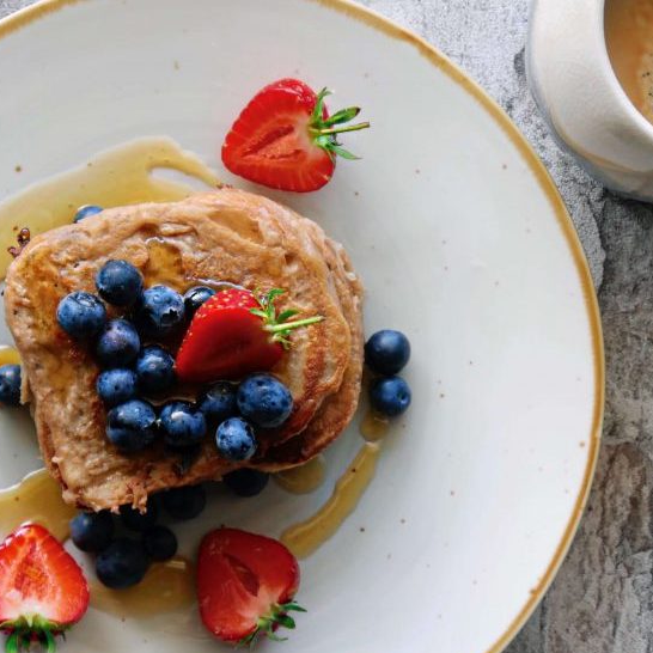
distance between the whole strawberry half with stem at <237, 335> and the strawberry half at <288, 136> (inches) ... 3.2
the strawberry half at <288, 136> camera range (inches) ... 22.7
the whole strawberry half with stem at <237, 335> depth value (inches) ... 21.1
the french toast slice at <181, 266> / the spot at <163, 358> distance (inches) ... 1.4
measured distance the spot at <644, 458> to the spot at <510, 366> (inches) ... 2.6
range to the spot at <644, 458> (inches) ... 24.0
